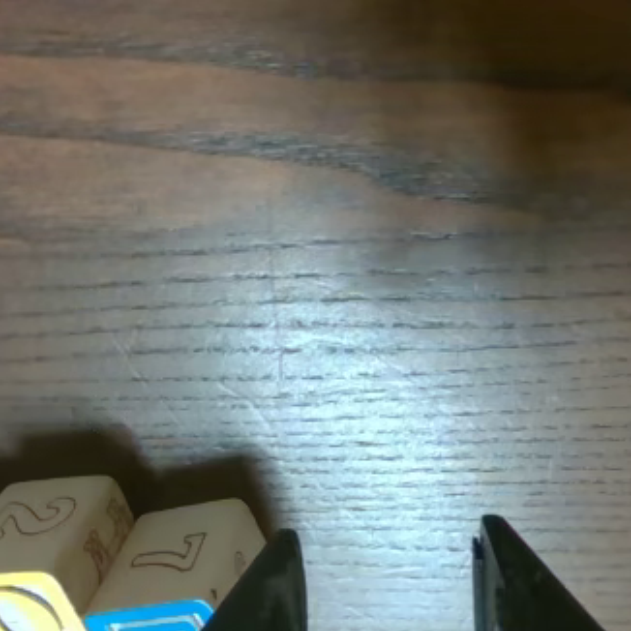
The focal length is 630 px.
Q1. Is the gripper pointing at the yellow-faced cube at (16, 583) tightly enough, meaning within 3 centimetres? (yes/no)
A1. no

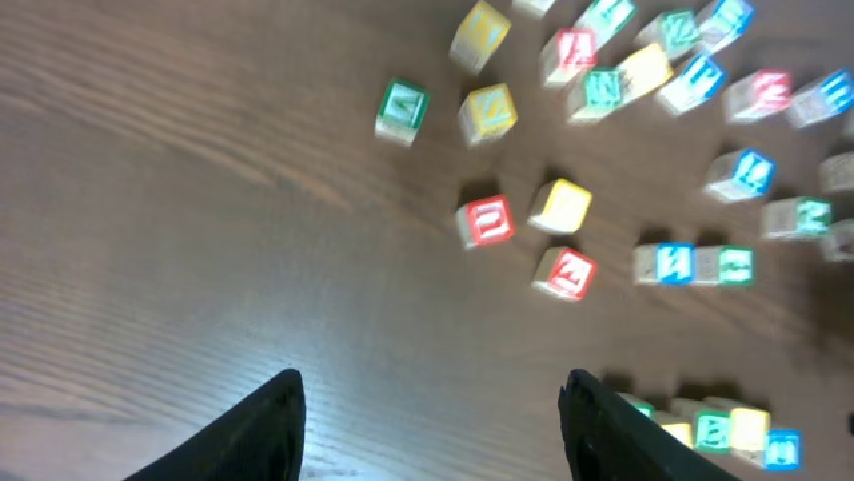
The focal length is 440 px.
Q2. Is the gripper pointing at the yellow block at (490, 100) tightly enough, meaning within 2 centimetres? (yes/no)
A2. no

